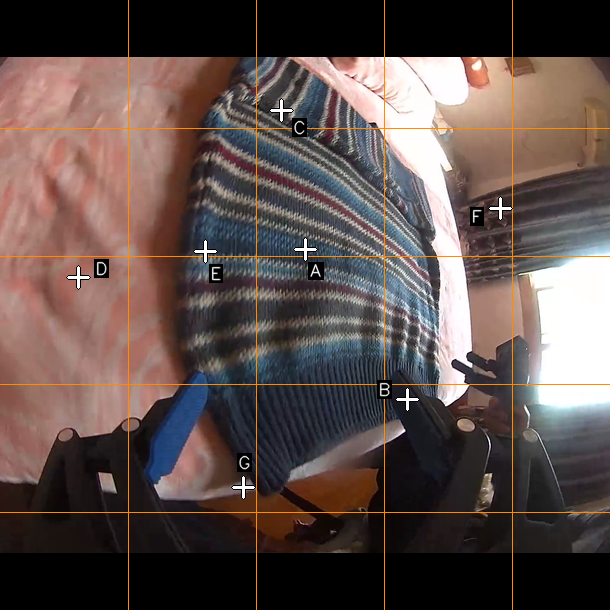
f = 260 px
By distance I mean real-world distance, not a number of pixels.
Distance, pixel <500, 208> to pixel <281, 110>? 114.5 in or so.
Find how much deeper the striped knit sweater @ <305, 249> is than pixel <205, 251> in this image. Roughly 2.9 in farther from the camera.
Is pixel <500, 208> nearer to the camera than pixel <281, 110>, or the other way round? Pixel <281, 110> is closer.
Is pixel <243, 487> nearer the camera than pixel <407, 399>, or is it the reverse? The closer one is pixel <407, 399>.
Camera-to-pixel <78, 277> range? 4.3 in from the camera.
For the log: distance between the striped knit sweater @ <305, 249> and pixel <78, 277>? About 7.6 in, straight-line.
